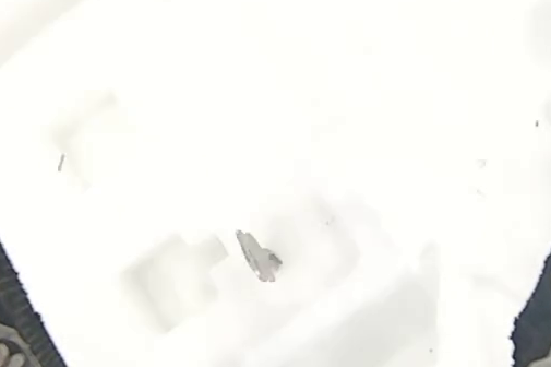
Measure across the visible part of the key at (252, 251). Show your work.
Actual size ≈ 2.8 cm
Edges: (236, 235), (277, 276)
Size in the image = √((277 − 236)² + (276 − 235)²) = 58 px
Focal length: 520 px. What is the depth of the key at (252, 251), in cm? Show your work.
Depth = focal length × actual size / size in the image = 520 × 2.8 / 58 = 25.1 cm
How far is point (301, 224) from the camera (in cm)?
25.1
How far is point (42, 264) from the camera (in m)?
0.279
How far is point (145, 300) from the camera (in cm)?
27.4
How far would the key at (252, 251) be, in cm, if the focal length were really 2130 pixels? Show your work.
Depth = focal length × actual size / size in the image = 2130 × 2.8 / 58 = 102.8 cm
